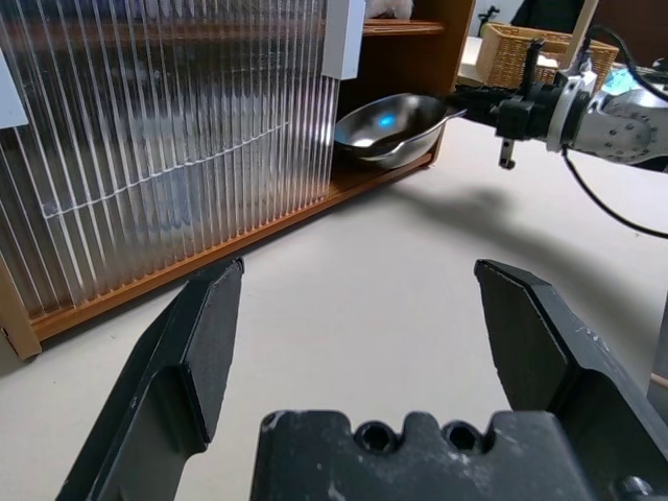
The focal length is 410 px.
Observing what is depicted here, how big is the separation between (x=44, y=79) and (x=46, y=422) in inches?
6.34

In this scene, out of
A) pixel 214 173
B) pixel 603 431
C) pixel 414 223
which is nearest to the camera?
pixel 603 431

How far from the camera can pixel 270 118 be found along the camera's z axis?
11.73 inches

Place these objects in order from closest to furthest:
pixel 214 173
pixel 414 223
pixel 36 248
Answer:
pixel 36 248 → pixel 214 173 → pixel 414 223

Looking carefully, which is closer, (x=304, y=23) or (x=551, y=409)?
(x=551, y=409)

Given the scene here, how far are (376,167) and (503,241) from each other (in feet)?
0.49

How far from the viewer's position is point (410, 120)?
1.508ft

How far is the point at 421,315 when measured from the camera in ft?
0.92

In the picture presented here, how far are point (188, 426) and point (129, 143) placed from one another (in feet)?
0.66

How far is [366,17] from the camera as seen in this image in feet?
1.26

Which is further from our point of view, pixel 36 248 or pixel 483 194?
pixel 483 194

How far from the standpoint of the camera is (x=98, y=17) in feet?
0.64

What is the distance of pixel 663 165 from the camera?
0.36 meters

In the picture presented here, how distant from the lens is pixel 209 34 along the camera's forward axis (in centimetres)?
23.8

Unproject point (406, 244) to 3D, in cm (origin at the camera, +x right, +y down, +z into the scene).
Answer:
(6.4, -0.6, 36.1)

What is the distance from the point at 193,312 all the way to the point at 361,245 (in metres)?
0.28

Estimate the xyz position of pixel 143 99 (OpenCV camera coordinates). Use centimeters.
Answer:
(-10.4, -8.4, 22.4)

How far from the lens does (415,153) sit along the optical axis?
0.43 meters

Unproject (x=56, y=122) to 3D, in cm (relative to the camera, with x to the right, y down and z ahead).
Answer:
(-13.5, -6.3, 19.8)

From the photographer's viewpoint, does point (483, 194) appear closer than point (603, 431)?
No

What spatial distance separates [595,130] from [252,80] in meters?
0.29

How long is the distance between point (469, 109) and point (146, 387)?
1.445 feet

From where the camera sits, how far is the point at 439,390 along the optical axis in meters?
0.23
